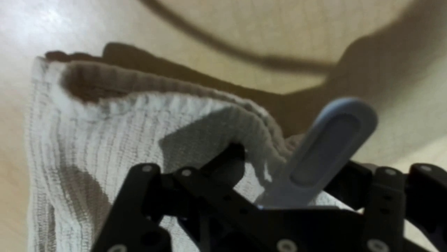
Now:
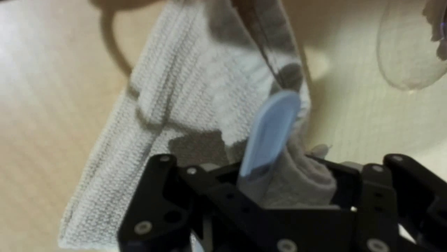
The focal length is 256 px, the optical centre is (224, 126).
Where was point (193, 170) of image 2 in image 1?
on the gripper
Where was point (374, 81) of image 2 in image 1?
out of view
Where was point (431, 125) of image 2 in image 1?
out of view
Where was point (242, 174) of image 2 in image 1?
on the gripper
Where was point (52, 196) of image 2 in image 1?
hidden
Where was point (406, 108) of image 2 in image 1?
out of view
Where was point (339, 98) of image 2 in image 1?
out of view
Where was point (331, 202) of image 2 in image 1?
on the gripper
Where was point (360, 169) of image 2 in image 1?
on the gripper
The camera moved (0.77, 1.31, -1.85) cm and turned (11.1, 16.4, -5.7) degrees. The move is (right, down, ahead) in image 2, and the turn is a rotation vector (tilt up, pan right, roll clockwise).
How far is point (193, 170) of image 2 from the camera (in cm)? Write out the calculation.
In image 1: it moves with the camera, so can't triangulate
Depth: about 11.7 cm
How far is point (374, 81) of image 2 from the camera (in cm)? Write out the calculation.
In image 1: out of view, so can't triangulate
Depth: about 19.2 cm
